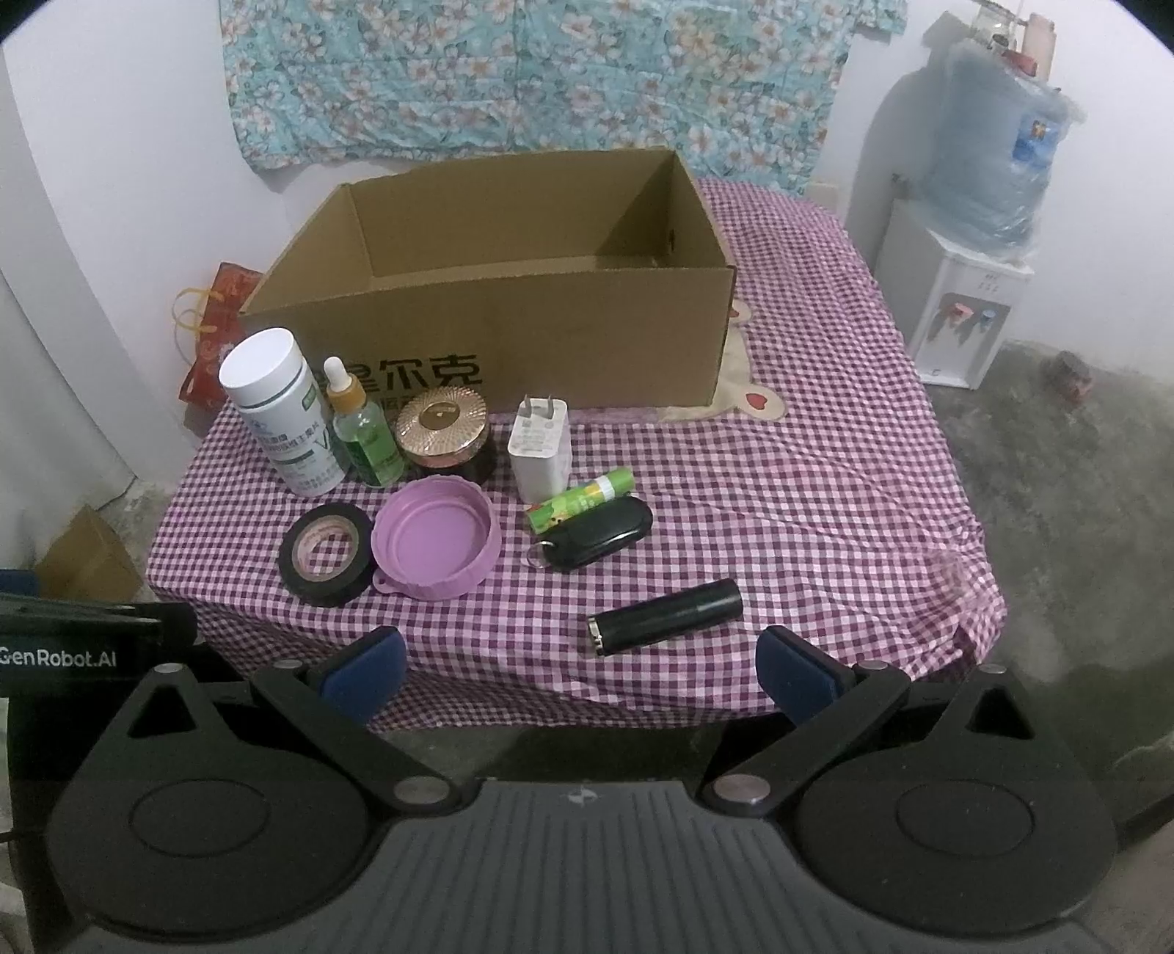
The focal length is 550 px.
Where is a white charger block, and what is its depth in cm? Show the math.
Position in the image: (540, 439)
Opposite edges: (535, 398), (543, 501)
Apparent span = √((543 − 535)² + (501 − 398)²) = 103 px
True span ≈ 5.7 cm
Depth = focal length × true span ÷ apparent span = 550 × 5.7 ÷ 103 = 30.4 cm
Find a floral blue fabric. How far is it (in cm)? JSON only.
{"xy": [731, 84], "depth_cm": 77.5}
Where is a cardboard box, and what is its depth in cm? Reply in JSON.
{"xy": [572, 276], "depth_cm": 27.3}
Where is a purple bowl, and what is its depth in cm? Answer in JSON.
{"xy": [438, 534], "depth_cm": 30.5}
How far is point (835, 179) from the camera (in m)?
0.911
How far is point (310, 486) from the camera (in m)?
0.319
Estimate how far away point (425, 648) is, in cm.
27.4
